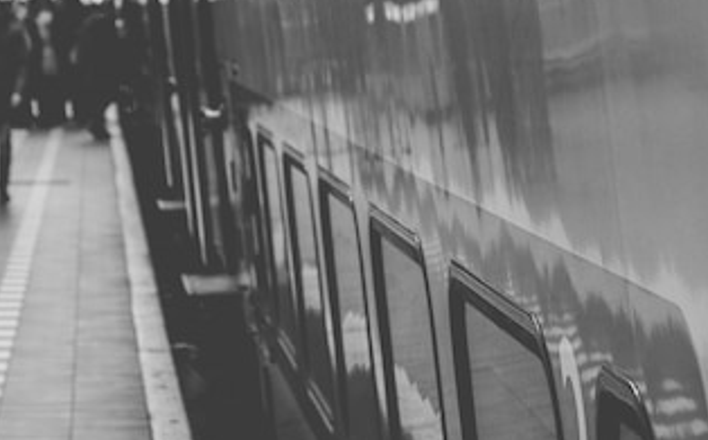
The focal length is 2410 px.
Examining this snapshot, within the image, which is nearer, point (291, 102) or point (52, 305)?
point (291, 102)

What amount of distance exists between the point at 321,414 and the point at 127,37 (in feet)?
92.9

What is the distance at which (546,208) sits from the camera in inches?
130

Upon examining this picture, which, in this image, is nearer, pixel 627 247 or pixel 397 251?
pixel 627 247

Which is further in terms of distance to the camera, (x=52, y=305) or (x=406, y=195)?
(x=52, y=305)

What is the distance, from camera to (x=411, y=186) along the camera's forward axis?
467 centimetres

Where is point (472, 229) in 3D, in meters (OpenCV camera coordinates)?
(0.20, 0.01, 3.99)

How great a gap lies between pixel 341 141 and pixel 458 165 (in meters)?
1.81

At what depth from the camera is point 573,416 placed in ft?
10.7

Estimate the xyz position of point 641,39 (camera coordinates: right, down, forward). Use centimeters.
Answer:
(32, -20, 270)

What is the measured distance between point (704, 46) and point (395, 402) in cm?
301

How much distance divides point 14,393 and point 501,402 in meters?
7.59

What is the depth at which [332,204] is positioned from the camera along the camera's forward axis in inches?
255

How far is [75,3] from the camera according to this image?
42744 mm

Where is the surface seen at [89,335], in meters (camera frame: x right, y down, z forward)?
(-1.47, 0.64, 13.47)

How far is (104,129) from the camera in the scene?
33.3 metres

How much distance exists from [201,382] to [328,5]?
249 inches

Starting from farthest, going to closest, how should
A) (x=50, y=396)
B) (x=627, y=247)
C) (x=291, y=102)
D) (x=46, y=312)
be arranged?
(x=46, y=312) → (x=50, y=396) → (x=291, y=102) → (x=627, y=247)

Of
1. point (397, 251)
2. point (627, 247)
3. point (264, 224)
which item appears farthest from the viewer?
point (264, 224)

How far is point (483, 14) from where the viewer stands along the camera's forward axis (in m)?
3.75

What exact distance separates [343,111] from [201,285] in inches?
221

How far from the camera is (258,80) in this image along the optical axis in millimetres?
8366

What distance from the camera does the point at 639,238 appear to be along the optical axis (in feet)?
9.16
